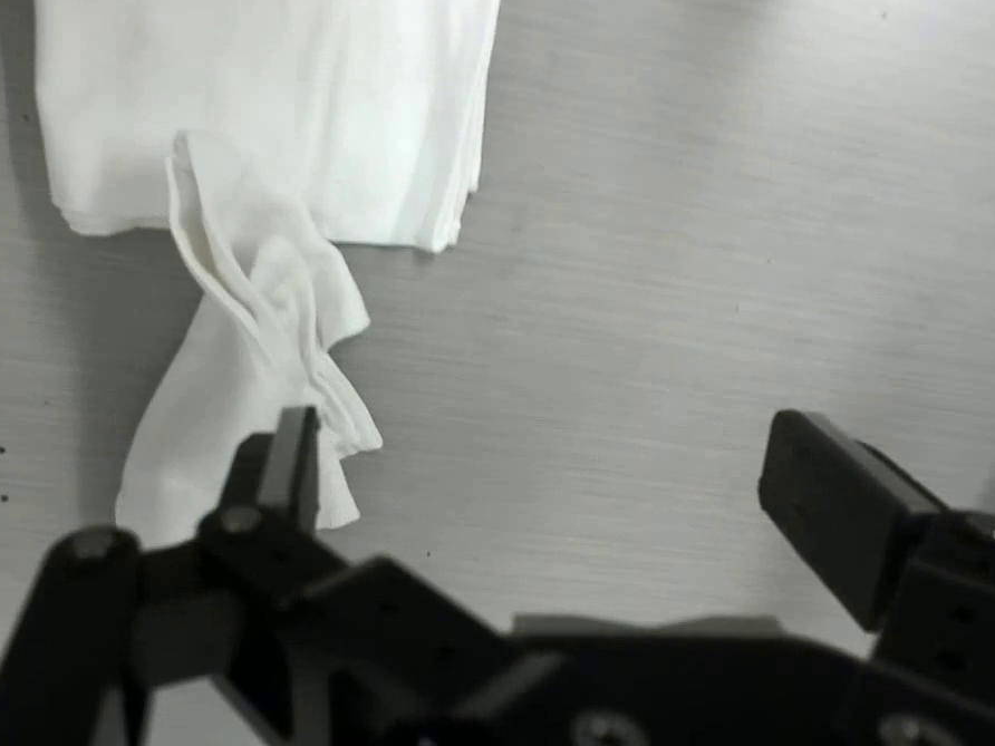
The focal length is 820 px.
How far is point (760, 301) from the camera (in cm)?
43.3
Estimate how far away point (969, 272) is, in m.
0.442
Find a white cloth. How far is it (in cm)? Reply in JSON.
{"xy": [301, 47], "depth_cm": 35.2}
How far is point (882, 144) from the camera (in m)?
0.411
